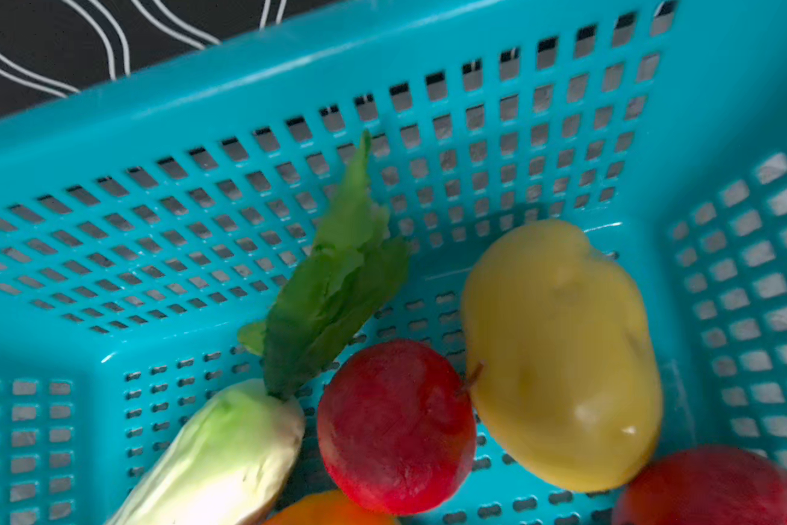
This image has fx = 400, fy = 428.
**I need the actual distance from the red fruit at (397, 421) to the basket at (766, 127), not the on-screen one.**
143 mm

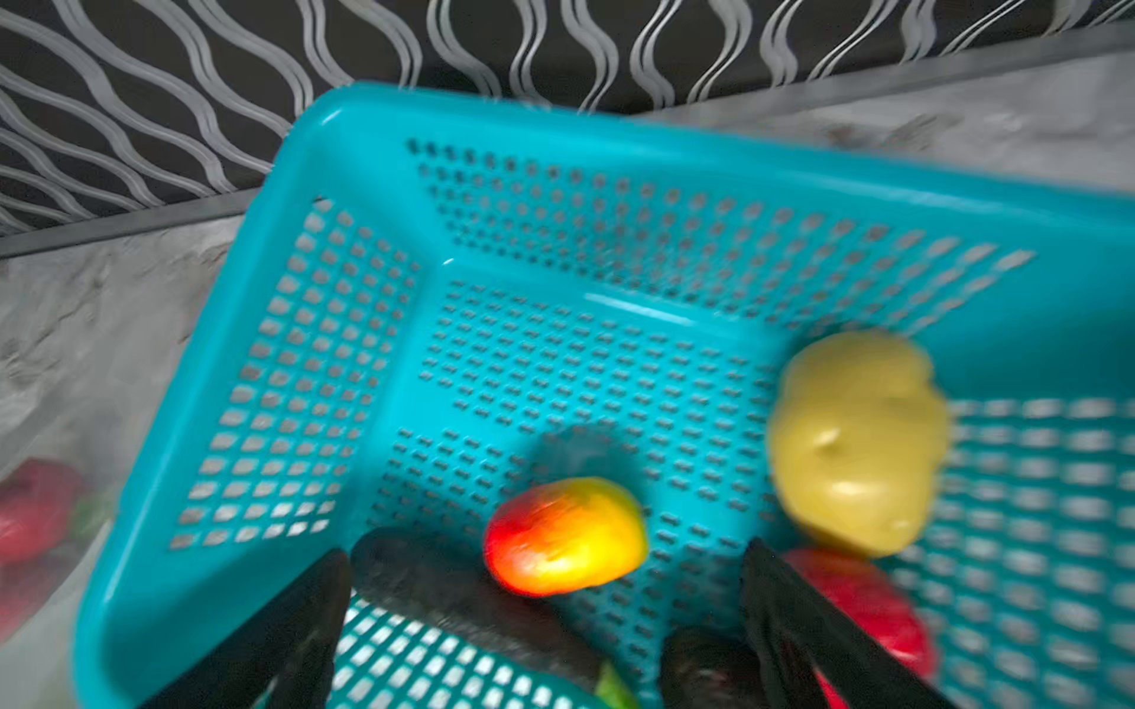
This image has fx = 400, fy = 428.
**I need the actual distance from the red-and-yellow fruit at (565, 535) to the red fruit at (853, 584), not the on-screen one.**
117 mm

